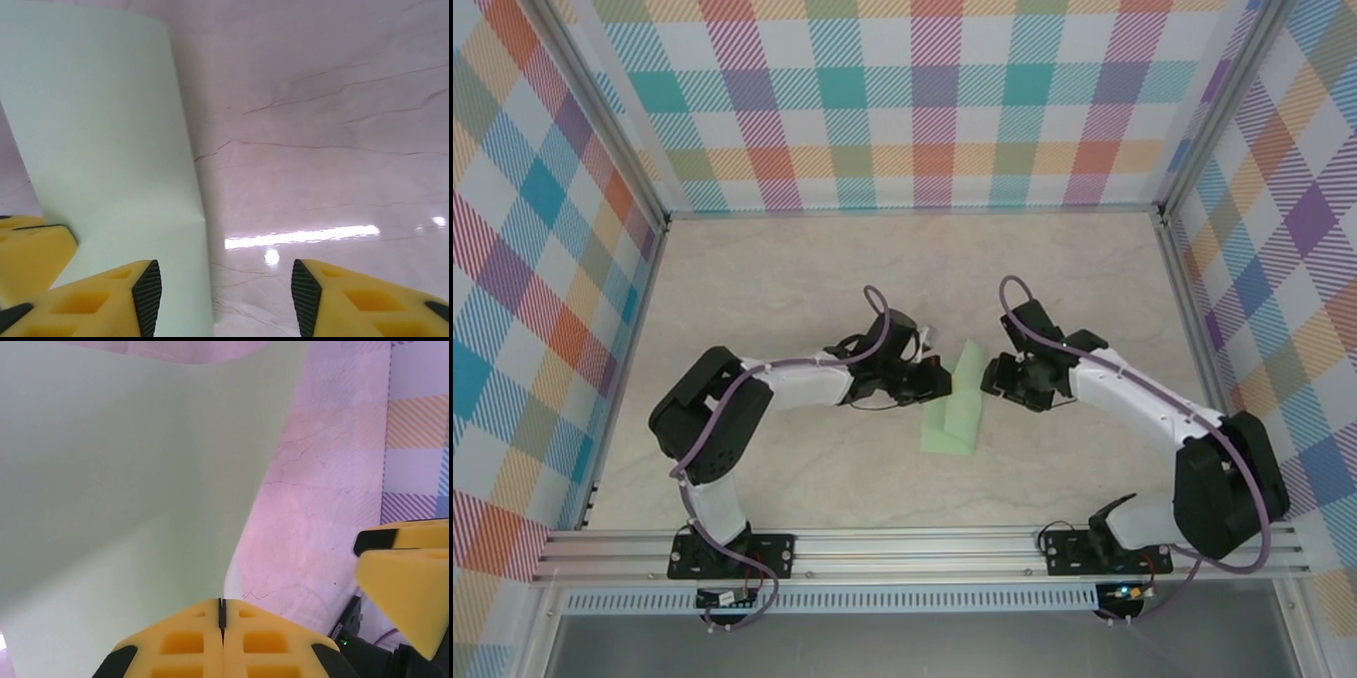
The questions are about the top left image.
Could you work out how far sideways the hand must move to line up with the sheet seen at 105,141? 0.058m left.
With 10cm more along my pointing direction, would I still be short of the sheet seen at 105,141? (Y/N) N.
